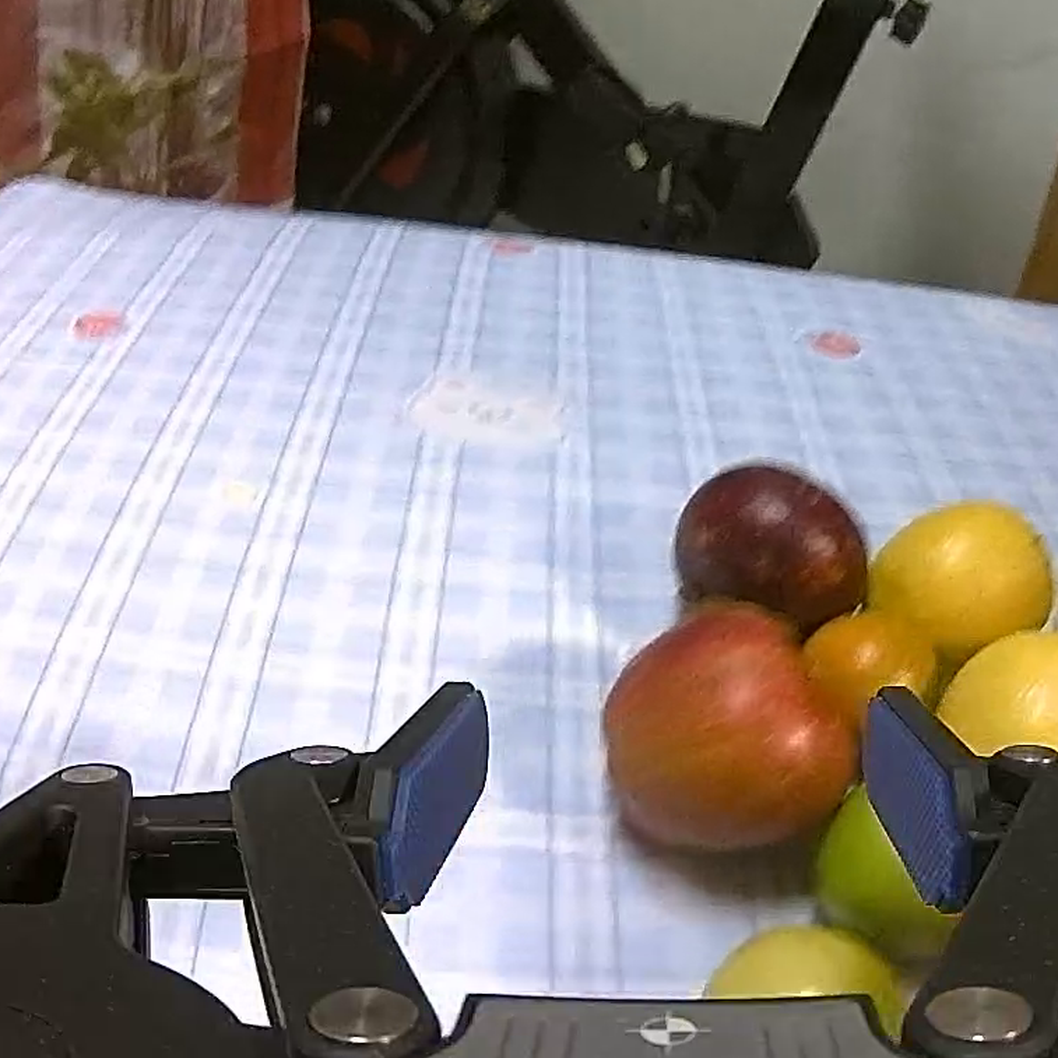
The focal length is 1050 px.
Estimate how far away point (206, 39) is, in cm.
101.3
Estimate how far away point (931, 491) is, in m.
0.43
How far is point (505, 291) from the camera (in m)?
0.51
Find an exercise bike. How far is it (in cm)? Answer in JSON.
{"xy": [460, 92], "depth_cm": 122.5}
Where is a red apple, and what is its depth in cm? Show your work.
Pixel: (724, 748)
Edges: (651, 642), (786, 839)
Span in the image = sqrt((786 - 651)**2 + (839 - 642)**2) = 239 px
Real span ~ 5.9 cm
Distance = focal length * real span / span in the image = 1050 * 5.9 / 239 = 25.9 cm
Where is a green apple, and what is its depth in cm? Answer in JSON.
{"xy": [864, 886], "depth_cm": 22.8}
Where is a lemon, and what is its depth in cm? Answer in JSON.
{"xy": [1034, 685], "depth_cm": 26.5}
